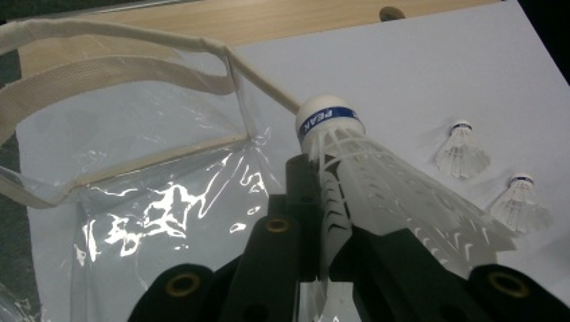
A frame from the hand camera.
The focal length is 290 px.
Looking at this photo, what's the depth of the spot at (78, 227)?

approx. 30.7 cm

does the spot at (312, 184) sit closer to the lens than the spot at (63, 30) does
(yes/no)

yes

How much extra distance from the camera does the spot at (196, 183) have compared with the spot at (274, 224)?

approx. 26.5 cm

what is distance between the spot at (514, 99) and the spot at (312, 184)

approx. 52.6 cm

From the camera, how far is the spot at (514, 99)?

approx. 46.3 cm

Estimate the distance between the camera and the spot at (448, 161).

approx. 40.9 cm

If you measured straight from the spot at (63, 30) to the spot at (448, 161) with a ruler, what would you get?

approx. 43.9 cm

